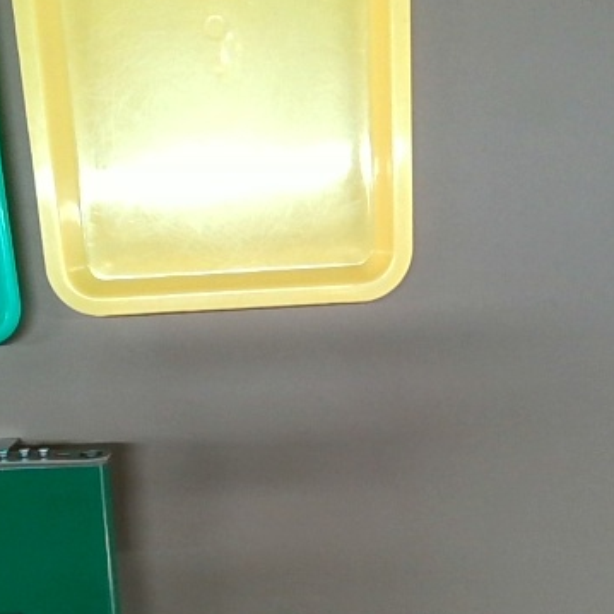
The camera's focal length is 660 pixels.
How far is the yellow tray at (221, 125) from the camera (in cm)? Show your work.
Actual size: about 26.2 cm
Edge pixels: (33, 148), (409, 144)
Size in the image = sqrt((409 - 33)^2 + (148 - 144)^2) = 376 px
Distance from the camera = focal length * actual size / size in the image = 660 * 26.2 / 376 = 46.0 cm
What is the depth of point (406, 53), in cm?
45.0
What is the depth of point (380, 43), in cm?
46.0
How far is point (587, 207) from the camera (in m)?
0.50
